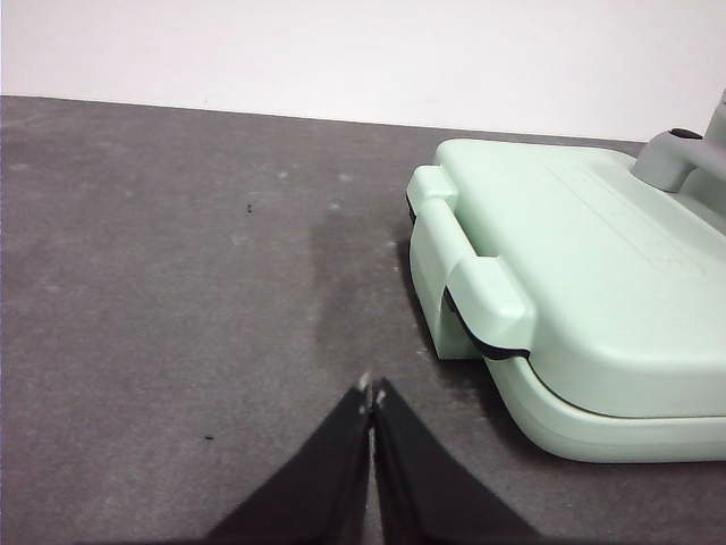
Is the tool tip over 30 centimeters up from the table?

no

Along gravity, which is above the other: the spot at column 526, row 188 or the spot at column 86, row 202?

spot at column 526, row 188

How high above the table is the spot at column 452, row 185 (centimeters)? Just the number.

7.8

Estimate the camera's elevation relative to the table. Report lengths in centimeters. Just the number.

21.1

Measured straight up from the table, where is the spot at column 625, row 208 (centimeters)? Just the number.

8.8

